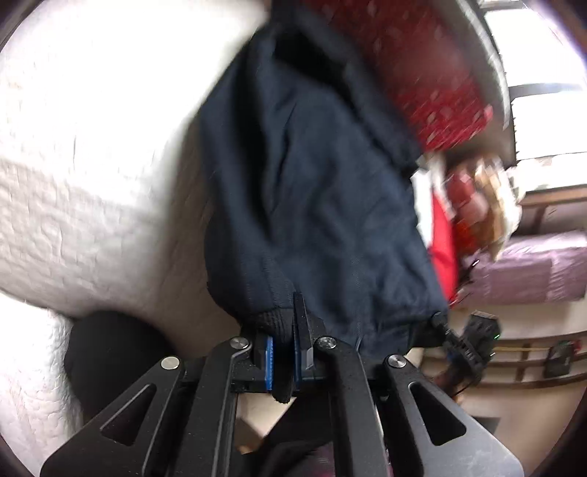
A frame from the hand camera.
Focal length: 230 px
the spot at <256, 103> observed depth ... 6.0 inches
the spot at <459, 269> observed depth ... 41.3 inches
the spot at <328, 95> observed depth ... 8.8 inches
